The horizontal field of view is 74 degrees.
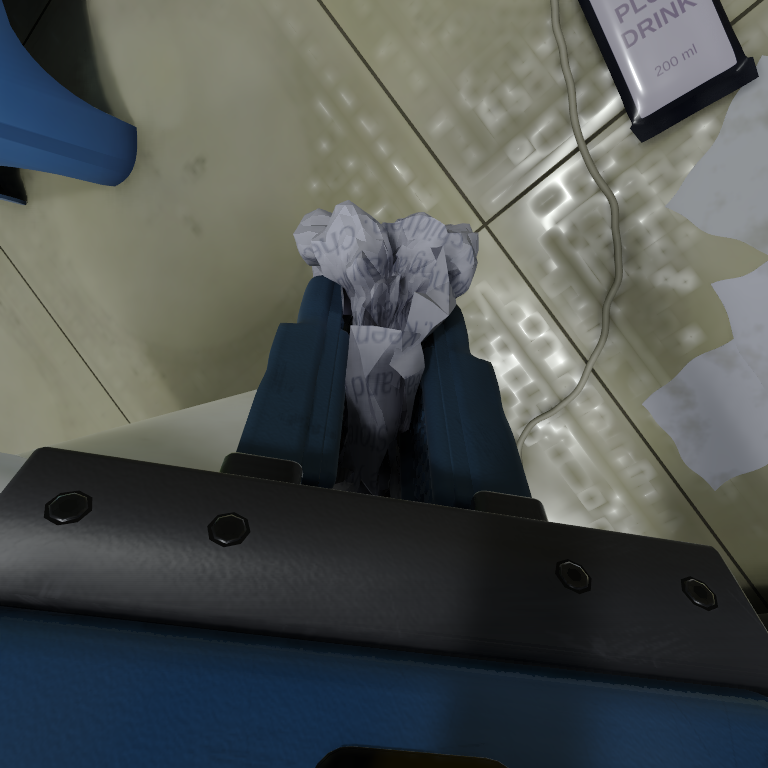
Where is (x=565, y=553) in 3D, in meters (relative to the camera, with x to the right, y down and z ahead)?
(0.024, 0.022, 0.068)

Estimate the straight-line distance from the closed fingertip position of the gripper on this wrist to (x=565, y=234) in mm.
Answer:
371

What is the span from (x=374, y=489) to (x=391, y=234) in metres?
0.062

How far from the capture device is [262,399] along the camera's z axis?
9.4cm

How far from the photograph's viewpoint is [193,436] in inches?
12.67

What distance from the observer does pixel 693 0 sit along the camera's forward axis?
388 millimetres

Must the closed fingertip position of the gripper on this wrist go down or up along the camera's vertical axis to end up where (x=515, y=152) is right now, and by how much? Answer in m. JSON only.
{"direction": "up", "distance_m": 0.192}

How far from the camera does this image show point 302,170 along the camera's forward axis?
524 millimetres

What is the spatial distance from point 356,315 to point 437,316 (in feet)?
0.063

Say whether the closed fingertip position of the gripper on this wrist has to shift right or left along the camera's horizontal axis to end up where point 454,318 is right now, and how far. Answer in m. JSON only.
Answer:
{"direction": "right", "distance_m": 0.021}

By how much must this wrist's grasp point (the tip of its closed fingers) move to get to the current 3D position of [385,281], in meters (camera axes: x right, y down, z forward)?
(0.002, -0.008, -0.031)

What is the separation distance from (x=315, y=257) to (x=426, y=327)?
4.0 cm

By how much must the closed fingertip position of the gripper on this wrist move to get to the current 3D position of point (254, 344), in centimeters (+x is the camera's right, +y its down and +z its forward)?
(-14.6, -2.9, 43.4)

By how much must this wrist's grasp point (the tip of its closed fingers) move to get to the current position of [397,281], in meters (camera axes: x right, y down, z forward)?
(0.005, -0.008, -0.030)

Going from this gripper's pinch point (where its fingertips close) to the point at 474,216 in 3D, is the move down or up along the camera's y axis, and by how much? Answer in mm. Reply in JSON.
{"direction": "up", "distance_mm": 142}

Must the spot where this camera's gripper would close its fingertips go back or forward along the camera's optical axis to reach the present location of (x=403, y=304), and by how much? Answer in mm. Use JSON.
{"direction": "back", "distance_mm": 27}

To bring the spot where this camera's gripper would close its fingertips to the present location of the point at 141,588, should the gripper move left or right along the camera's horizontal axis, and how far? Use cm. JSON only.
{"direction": "left", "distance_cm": 2.3}

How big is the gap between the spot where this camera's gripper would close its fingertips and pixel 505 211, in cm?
37.0

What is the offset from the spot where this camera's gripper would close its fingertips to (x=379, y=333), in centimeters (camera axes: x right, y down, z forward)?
(0.1, 0.6, -4.7)

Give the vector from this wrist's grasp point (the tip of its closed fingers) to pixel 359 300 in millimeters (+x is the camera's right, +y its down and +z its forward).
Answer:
(-4, -3, -35)
